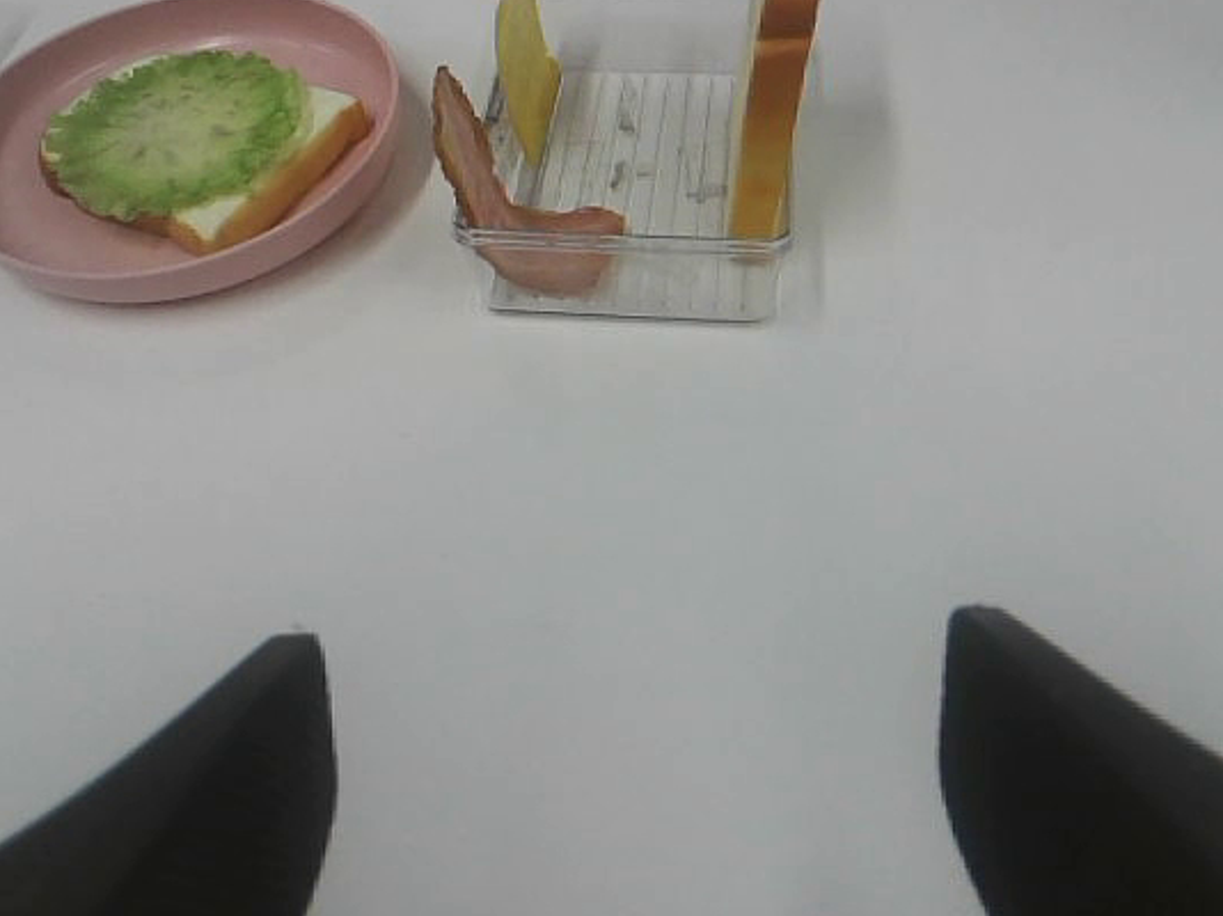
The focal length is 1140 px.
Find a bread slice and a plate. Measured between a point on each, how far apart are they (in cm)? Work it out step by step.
Bread slice: pixel (202, 227), depth ≈ 48.7 cm
Plate: pixel (76, 255), depth ≈ 50.4 cm
Gap in the image plane ≈ 6.2 cm
Depth gap = 50.4 - 48.7 = 1.7 cm
Total distance = √(gap in the image plane² + depth gap²) = √(6.2² + 1.7²) = 6.4 cm
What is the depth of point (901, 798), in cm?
34.5
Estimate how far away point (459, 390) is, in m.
0.455
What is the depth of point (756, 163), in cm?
45.3
